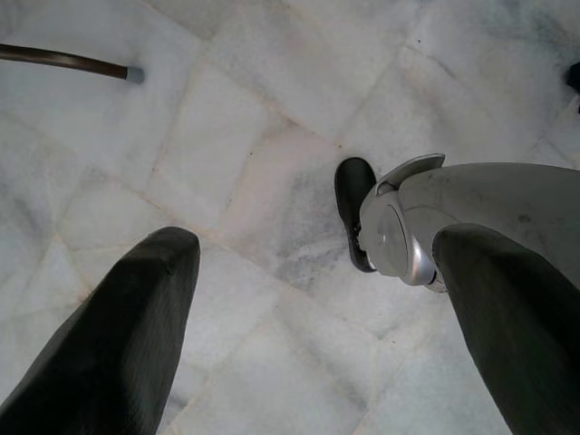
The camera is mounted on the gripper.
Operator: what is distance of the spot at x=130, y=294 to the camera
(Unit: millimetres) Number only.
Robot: 63
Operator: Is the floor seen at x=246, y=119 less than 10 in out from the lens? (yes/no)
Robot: no
